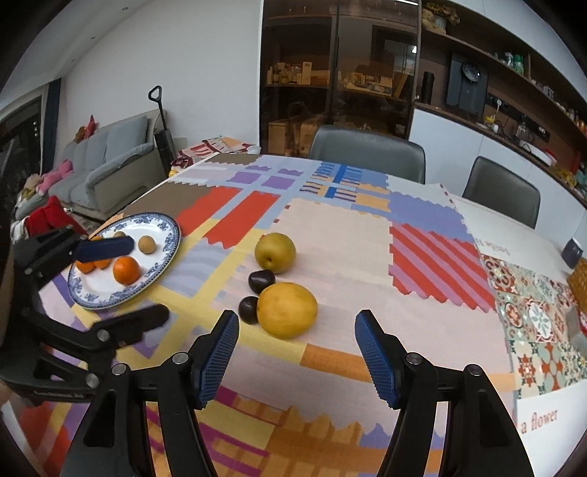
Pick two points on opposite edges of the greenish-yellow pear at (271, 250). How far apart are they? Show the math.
Actual size ≈ 4.7 cm
Endpoints: (256, 244), (294, 260)
Size in the image = √((294 − 256)² + (260 − 244)²) = 41 px
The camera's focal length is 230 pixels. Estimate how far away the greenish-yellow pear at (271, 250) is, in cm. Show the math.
Depth = focal length × actual size / size in the image = 230 × 4.7 / 41 = 26.4 cm
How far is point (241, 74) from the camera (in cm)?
121.3
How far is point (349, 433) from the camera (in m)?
0.137
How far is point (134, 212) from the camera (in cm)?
37.2
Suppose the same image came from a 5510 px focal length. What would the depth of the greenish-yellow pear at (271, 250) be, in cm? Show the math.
Depth = focal length × actual size / size in the image = 5510 × 4.7 / 41 = 631.6 cm
